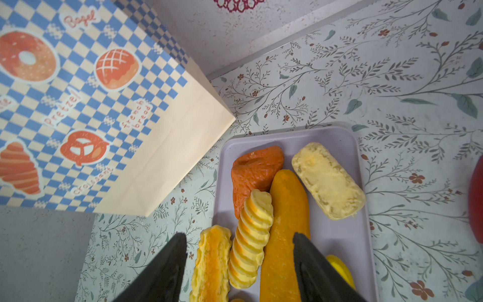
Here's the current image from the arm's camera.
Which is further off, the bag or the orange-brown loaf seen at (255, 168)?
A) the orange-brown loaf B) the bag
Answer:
A
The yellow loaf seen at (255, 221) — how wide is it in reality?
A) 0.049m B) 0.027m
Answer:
A
